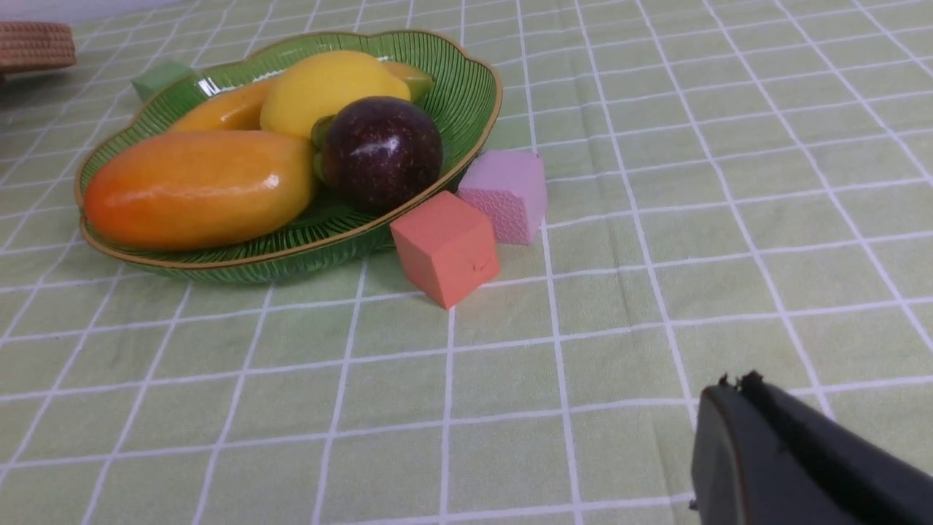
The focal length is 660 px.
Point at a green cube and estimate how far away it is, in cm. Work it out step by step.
Position in the image: (166, 71)
Opposite edges: (136, 92), (180, 64)
Apparent span = √((180 − 136)² + (92 − 64)²) = 52 px
Physical span ≈ 3.8 cm
Depth = focal length × physical span ÷ apparent span = 660 × 3.8 ÷ 52 = 48.2 cm
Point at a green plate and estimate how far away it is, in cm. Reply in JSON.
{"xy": [283, 252], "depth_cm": 29.9}
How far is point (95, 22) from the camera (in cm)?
71.0
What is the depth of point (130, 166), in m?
0.33
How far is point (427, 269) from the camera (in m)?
0.30
